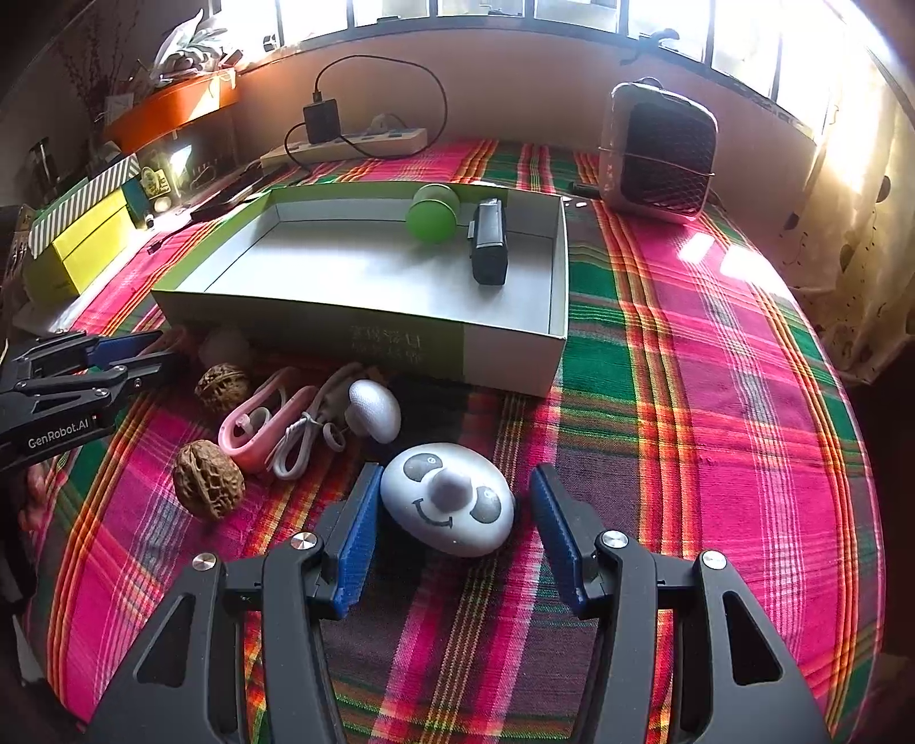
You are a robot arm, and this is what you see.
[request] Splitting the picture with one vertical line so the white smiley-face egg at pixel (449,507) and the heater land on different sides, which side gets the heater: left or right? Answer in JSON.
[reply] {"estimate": "right"}
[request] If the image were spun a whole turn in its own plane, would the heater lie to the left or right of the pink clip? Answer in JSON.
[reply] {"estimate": "right"}
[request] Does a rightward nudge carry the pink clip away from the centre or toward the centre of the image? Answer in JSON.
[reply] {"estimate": "toward the centre"}
